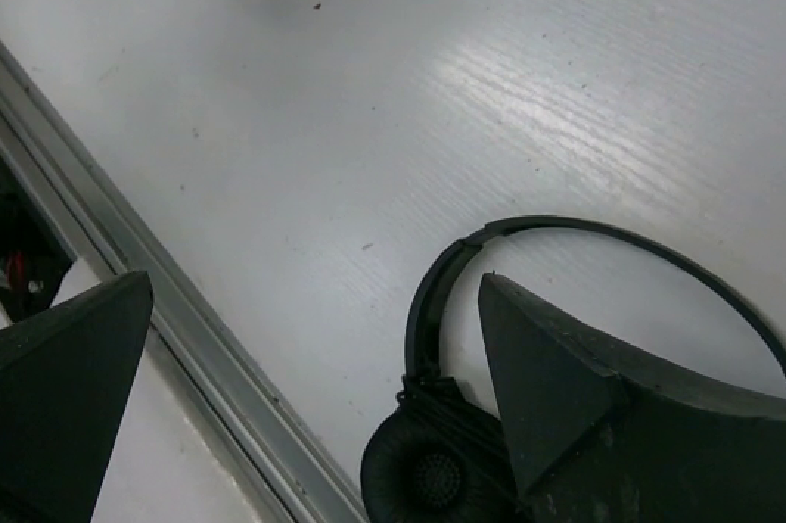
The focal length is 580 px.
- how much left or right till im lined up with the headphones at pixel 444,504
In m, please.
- 0.053 m to the right
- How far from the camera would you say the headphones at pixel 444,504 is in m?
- approximately 0.243 m
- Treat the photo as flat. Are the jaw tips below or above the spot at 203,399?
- above
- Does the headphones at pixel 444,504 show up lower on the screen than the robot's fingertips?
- yes
